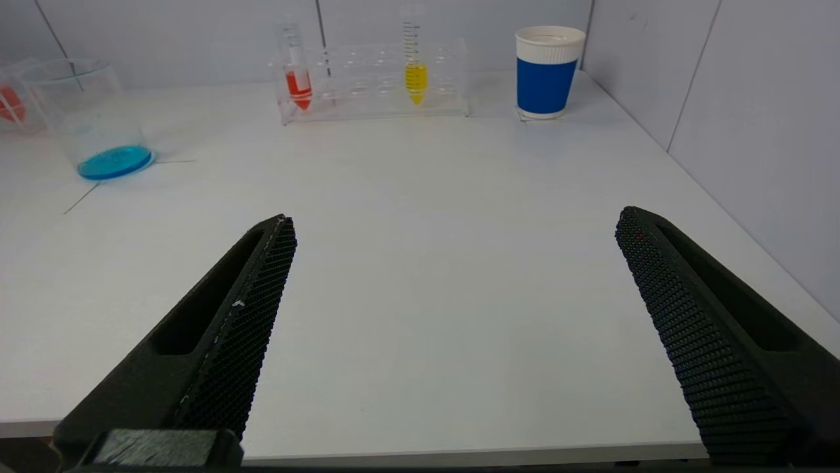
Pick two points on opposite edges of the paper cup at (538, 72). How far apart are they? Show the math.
Physical size ~ 6.3 cm
Opposite edges: (517, 73), (573, 71)
Size in pixels = sqrt((573 - 517)**2 + (73 - 71)**2) = 56 px
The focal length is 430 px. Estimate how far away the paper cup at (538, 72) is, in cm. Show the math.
Depth = focal length * physical size / size in pixels = 430 * 6.3 / 56 = 48.4 cm
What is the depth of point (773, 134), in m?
0.308
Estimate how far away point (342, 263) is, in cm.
32.5
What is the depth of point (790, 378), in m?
0.069
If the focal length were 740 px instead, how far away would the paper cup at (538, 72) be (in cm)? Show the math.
Depth = focal length * physical size / size in pixels = 740 * 6.3 / 56 = 83.2 cm
